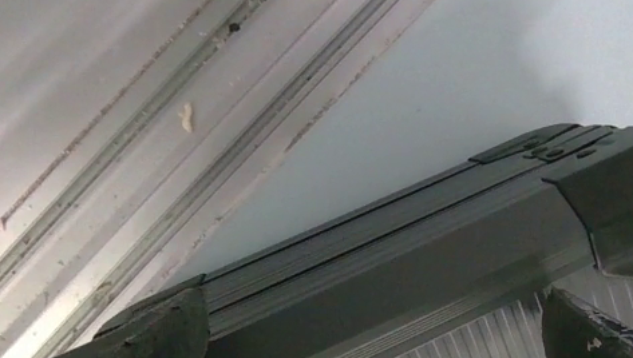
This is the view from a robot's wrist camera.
Tell me how far into the scene pixel (76, 229) sits, measured from the camera. Measure in millimeters. Number only.
239

Along the viewing direction, how far away is pixel (289, 144)? Measure in millimeters. Number only.
236

How far is pixel (562, 181) from me, looking through this camera? Measure in millimeters. Number only.
154

Range to pixel (353, 19)? Measure in millimeters. Number only.
234

the camera and pixel (190, 58) less than 510 mm apart? Answer yes or no.
yes

